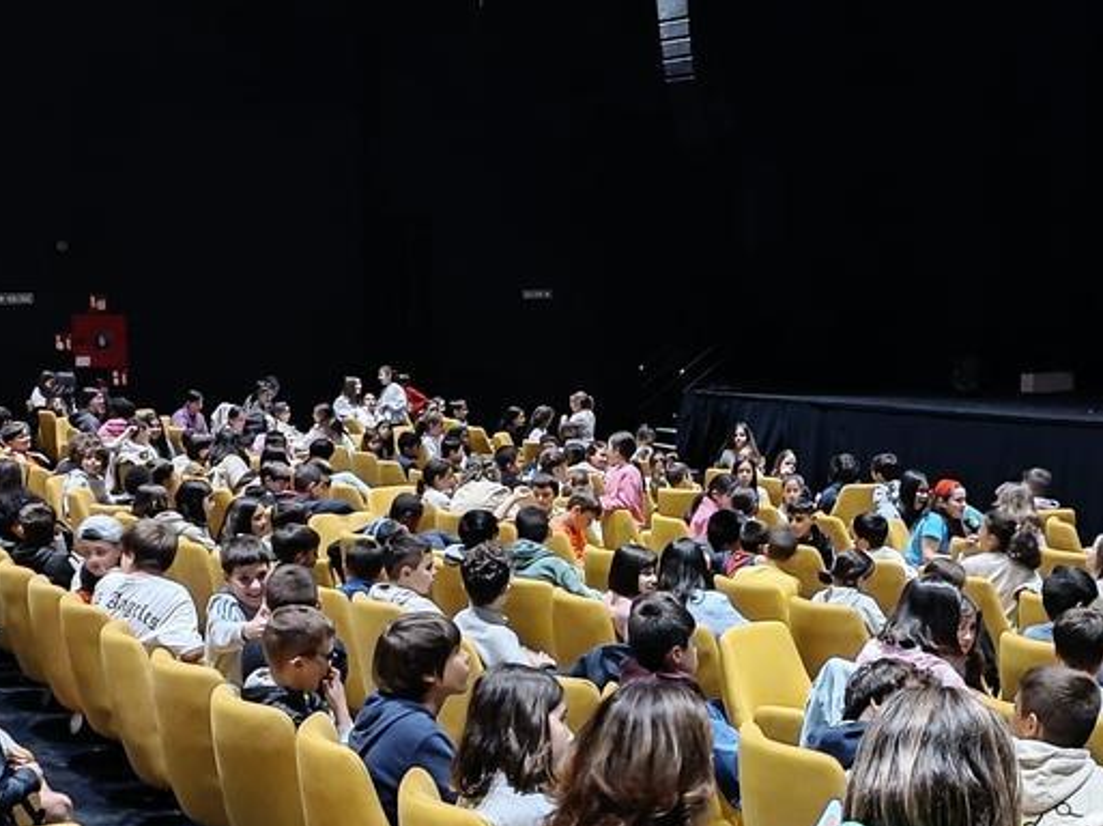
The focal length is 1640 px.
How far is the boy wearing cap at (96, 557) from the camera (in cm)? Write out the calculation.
Endpoints: (98, 514), (92, 601)
Actual size ≈ 35.8 cm
Apparent size = √((98 − 92)² + (601 − 514)²) = 87 px
Distance from the camera = focal length × actual size / apparent size = 1640 × 35.8 / 87 = 674.9 cm
